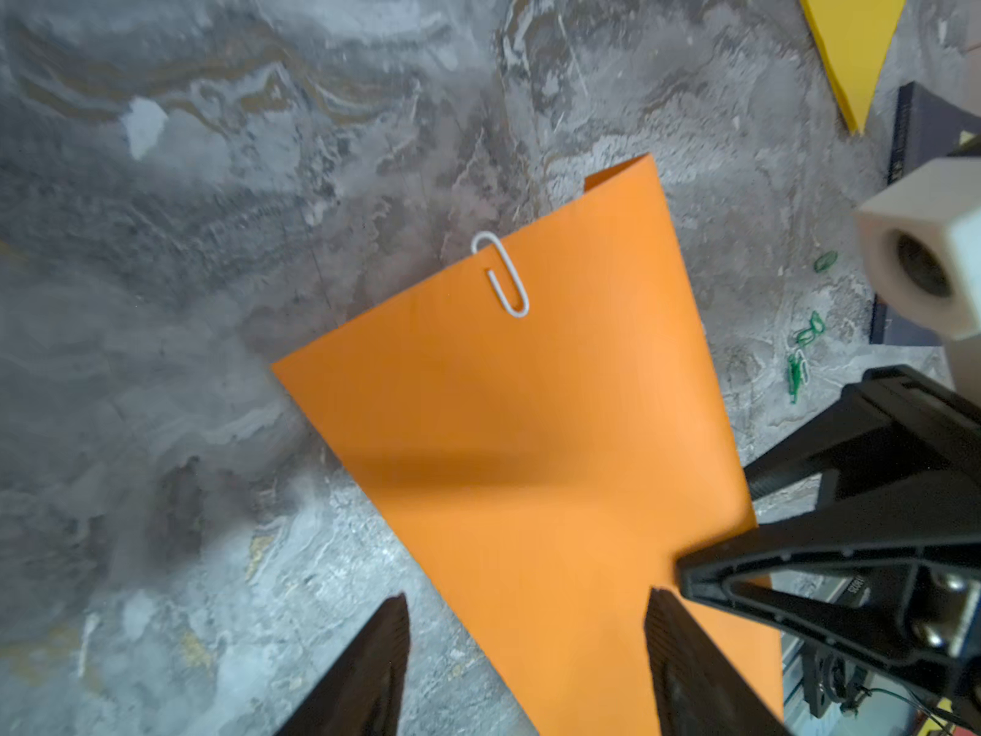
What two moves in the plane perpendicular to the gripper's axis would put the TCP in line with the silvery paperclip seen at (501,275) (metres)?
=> Go 0.007 metres left and 0.064 metres up.
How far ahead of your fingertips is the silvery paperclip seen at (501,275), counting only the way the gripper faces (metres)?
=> 0.034 metres.
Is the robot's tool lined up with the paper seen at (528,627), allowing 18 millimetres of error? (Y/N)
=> N.
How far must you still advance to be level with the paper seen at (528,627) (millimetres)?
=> The paper seen at (528,627) is 25 millimetres ahead.
